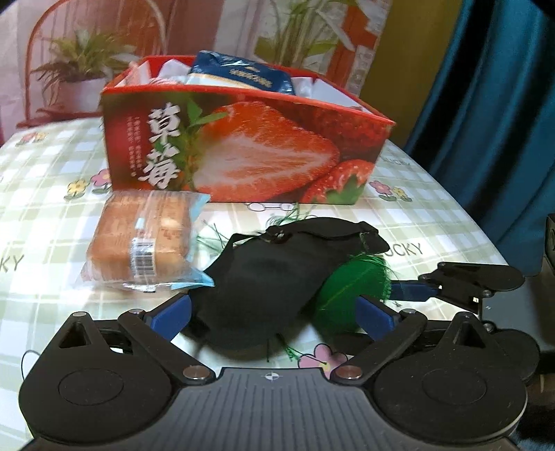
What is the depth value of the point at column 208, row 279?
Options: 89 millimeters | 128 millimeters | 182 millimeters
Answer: 182 millimeters
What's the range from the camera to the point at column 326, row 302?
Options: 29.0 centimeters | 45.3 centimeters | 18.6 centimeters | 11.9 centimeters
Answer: 18.6 centimeters
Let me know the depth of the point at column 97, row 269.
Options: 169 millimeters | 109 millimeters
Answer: 169 millimeters
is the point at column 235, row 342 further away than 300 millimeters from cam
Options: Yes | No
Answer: No
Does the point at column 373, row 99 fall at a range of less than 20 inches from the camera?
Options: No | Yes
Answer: No
